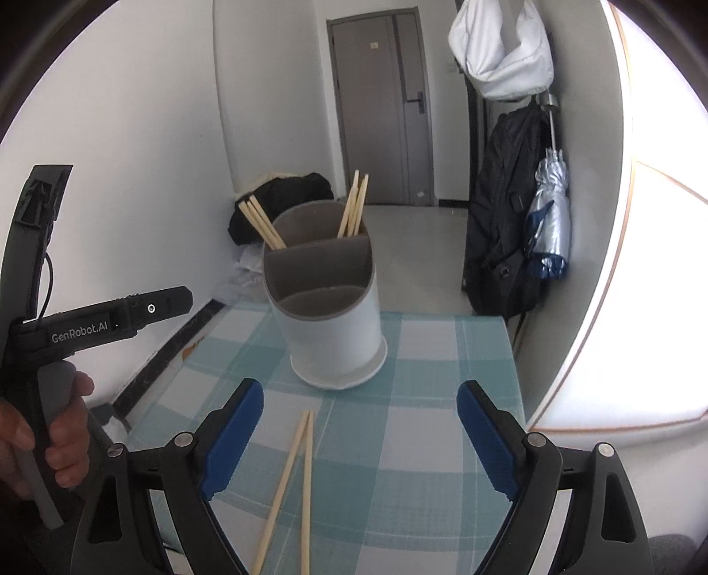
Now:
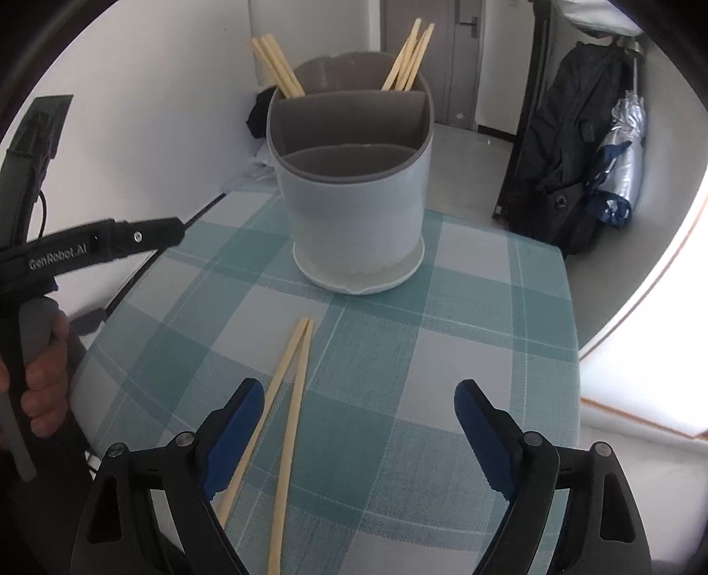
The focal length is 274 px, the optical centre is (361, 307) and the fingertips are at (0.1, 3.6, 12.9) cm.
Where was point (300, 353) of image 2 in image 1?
[307, 434]
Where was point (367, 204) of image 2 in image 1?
[339, 329]
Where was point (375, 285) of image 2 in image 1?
[353, 381]
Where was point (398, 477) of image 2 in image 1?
[386, 506]
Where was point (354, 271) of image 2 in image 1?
[337, 374]
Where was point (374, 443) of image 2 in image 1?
[366, 486]
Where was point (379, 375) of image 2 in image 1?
[364, 441]
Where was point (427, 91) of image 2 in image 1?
[369, 234]
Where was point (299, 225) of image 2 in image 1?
[295, 347]
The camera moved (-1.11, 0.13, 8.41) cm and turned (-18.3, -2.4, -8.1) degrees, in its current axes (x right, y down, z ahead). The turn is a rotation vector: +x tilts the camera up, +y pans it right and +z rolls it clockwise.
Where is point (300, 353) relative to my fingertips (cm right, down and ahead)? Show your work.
Same point in image 1: (307, 434)
Lens distortion: too large to triangulate
Depth by eye ≈ 18.5 cm
Right of the camera = (x - centre x) · depth / focal length = (300 - 361) · 18.5 / 274 = -4.1 cm
Down from the camera = (y - centre y) · depth / focal length = (353 - 307) · 18.5 / 274 = 3.1 cm
Offset = (right, down, depth) - fingertips = (-4.1, 3.1, 18.5) - (0.1, 3.6, 12.9) = (-4.2, -0.5, 5.6) cm
Between the fingers? no
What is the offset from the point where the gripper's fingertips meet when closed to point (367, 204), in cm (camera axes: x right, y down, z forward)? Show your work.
Same point in image 1: (339, 329)
Lens distortion: too large to triangulate
Depth by eye ≈ 14.9 cm
Right of the camera ≈ 0.4 cm
Down from the camera ≈ -5.9 cm
Offset = (right, down, depth) - fingertips = (0.4, -5.9, 14.9) - (0.1, 3.6, 12.9) = (0.3, -9.5, 2.0) cm
Between the fingers? no
